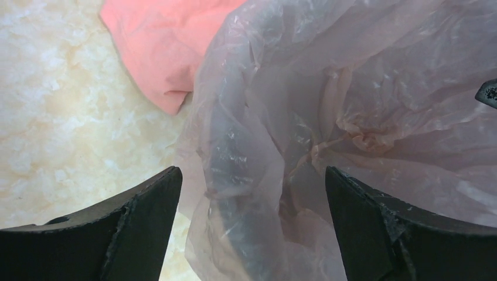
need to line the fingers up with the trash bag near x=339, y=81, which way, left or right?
right
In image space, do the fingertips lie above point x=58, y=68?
no
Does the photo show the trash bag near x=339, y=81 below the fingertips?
no
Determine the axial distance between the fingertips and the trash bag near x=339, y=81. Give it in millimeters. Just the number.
152
